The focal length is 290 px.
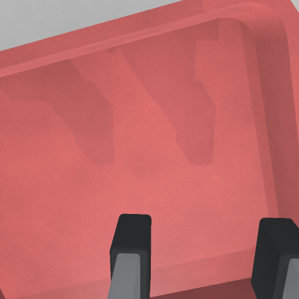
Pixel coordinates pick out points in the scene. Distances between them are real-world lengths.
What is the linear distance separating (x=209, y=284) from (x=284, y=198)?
2.42 inches

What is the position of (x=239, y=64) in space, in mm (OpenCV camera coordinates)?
(37, -34, 116)

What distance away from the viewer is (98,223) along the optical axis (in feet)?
0.454

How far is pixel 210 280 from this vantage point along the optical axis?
147 mm

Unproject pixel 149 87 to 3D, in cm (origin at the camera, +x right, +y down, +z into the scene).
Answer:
(0.0, -2.6, 11.9)

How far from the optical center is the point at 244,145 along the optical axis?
126 millimetres

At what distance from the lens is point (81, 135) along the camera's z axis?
0.413 feet

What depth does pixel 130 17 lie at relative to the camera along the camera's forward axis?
0.085m

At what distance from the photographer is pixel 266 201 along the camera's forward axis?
0.438 feet

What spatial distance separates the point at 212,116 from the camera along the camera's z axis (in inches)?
4.82

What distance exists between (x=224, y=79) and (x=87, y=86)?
0.186ft

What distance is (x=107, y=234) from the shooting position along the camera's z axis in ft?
0.459

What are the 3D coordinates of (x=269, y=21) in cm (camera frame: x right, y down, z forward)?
(3.9, -4.1, 9.2)

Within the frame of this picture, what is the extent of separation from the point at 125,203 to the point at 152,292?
53 mm

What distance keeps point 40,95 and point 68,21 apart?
0.032 meters

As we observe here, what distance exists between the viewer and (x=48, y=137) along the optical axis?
12.6 centimetres
